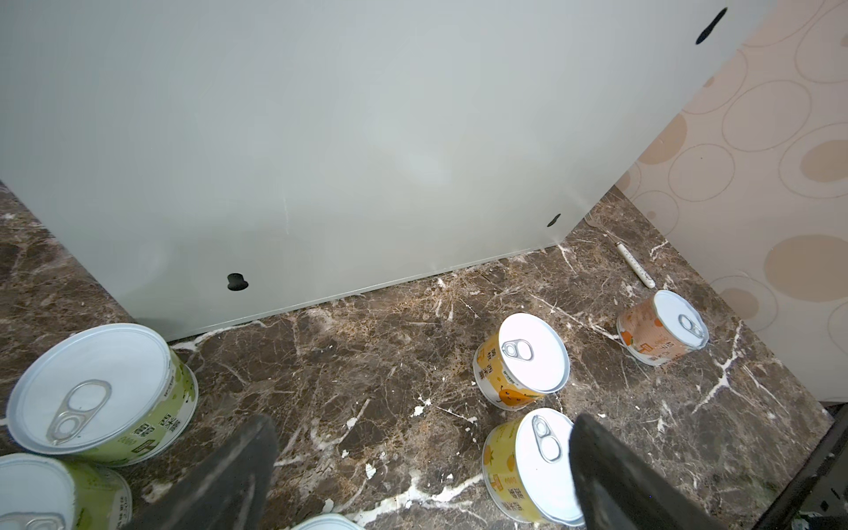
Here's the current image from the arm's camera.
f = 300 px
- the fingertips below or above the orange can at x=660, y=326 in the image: below
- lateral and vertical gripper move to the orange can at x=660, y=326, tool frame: 29.9 centimeters to the right, 14.0 centimeters down
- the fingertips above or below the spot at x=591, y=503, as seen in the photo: above
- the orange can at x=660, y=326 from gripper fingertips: 40.2 centimeters
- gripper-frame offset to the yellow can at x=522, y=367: 9.8 centimeters to the right, 11.6 centimeters down, 14.4 centimeters forward
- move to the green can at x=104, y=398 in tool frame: 19.5 centimeters to the left, 6.5 centimeters down, 7.0 centimeters forward
